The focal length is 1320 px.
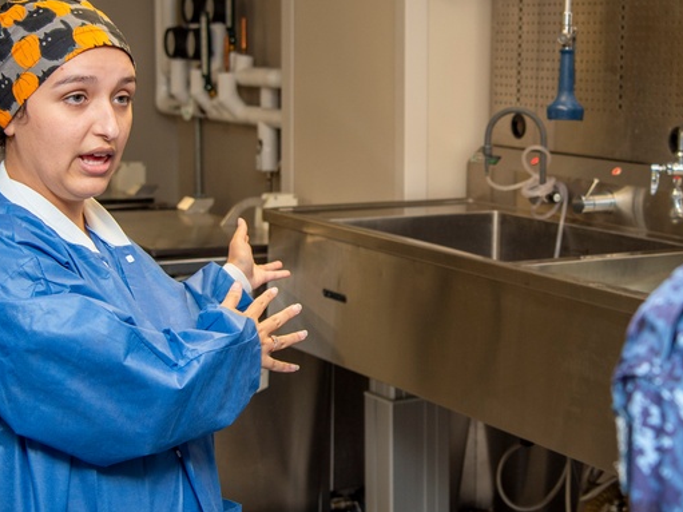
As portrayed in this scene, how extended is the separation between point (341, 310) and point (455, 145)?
803mm

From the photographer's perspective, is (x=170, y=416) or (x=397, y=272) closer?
(x=170, y=416)

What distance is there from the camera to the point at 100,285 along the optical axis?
1850mm

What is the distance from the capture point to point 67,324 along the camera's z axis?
5.52 feet

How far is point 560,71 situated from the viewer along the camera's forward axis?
2.99 m

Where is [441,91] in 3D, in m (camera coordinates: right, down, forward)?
(0.28, -0.46, 3.65)

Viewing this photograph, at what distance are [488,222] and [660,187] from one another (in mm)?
533

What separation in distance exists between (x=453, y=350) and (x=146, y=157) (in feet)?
9.93

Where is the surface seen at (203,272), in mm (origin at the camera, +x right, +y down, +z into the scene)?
(-224, 26, 2154)

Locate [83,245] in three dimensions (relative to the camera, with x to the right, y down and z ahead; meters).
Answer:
(-0.36, -0.02, 1.88)

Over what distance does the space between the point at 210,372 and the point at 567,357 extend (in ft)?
2.73

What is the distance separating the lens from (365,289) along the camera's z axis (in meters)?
3.00

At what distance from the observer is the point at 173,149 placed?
5.54 meters

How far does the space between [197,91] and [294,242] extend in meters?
1.85

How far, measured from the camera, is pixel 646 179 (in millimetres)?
3158

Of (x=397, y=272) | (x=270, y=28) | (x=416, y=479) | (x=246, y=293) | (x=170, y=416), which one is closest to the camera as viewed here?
(x=170, y=416)

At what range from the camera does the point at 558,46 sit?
3.42 m

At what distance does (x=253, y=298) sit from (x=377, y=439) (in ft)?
4.39

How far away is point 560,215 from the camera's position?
3339 mm

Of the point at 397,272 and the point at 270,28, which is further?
the point at 270,28

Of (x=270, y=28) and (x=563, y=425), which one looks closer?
(x=563, y=425)

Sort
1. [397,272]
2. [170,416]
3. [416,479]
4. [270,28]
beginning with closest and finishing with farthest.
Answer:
[170,416], [397,272], [416,479], [270,28]

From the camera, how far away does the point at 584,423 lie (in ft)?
7.70
